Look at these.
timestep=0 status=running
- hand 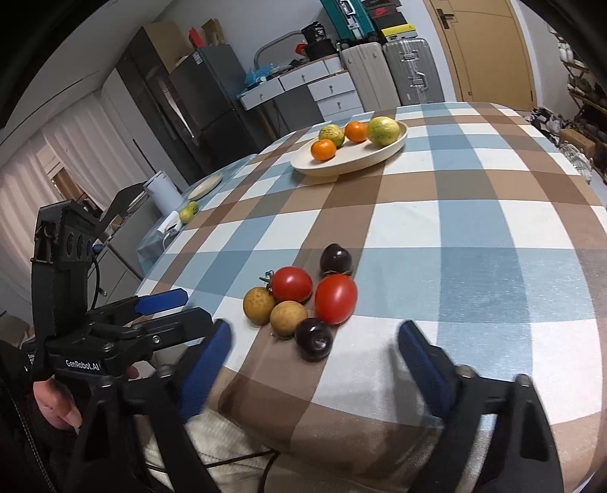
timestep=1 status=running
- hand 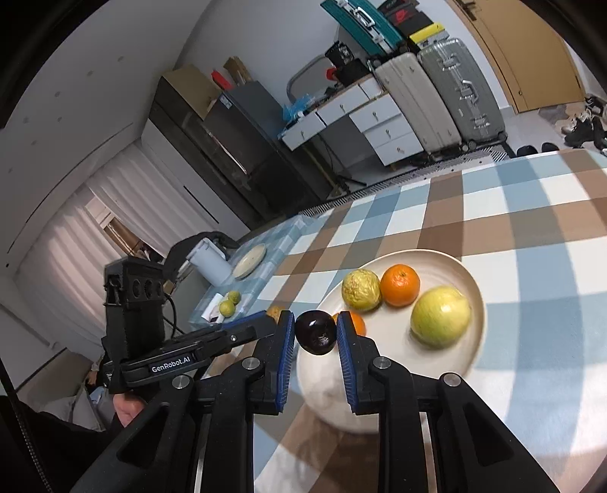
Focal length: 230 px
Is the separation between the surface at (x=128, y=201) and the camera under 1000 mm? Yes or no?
no

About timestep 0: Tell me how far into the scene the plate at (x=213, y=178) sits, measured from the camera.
roughly 1008 mm

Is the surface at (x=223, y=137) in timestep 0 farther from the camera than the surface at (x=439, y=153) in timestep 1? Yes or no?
yes

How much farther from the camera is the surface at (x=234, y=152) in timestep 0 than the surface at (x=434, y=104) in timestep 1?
1034 mm

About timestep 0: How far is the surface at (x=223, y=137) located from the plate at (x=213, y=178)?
roughly 1369 mm

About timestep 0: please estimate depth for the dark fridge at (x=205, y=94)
roughly 1613 mm

